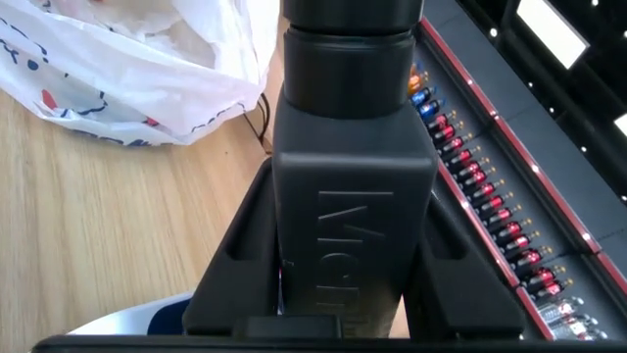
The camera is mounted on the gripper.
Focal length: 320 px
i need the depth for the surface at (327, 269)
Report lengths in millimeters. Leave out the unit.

84

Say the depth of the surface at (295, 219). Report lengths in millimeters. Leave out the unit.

74

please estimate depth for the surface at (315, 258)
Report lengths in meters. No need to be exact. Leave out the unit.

0.08

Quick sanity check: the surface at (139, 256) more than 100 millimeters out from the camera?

yep

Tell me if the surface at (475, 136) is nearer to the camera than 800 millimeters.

nope

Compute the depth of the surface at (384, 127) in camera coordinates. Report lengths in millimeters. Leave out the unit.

73

